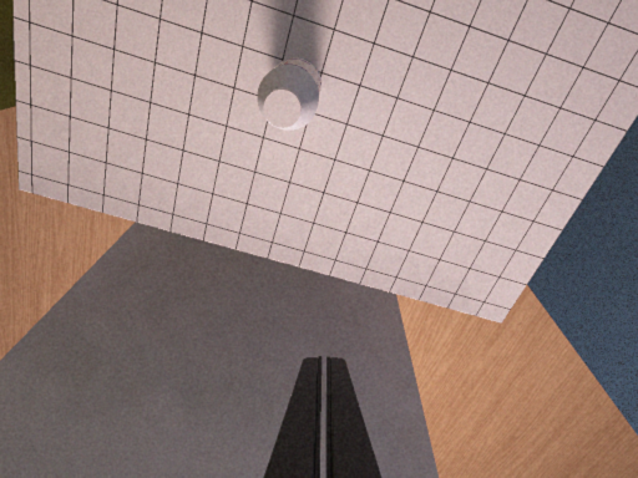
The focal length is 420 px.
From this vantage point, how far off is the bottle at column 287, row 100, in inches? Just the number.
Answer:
13.1
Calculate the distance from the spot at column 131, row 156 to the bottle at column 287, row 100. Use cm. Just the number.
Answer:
27.6
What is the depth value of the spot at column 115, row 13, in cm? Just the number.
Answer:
44.5
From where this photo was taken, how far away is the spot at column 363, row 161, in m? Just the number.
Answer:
0.512
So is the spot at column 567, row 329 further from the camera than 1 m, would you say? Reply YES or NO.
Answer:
NO.
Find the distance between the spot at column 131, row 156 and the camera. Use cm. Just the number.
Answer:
51.7
